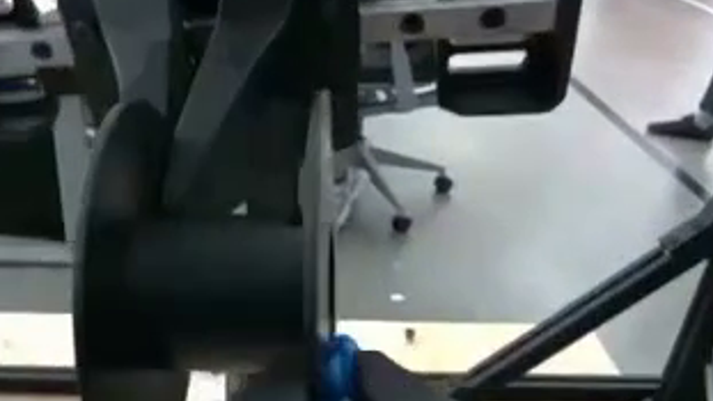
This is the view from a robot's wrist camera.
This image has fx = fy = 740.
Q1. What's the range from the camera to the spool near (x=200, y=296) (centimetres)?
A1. 11.5 cm

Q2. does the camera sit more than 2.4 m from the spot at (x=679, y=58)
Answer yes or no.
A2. yes

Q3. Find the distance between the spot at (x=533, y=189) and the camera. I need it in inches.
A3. 115.1 in

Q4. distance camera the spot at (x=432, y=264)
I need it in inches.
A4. 93.2 in

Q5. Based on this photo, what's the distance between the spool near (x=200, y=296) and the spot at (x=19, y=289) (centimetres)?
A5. 221.2 cm

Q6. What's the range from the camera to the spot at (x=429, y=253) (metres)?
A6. 2.425 m

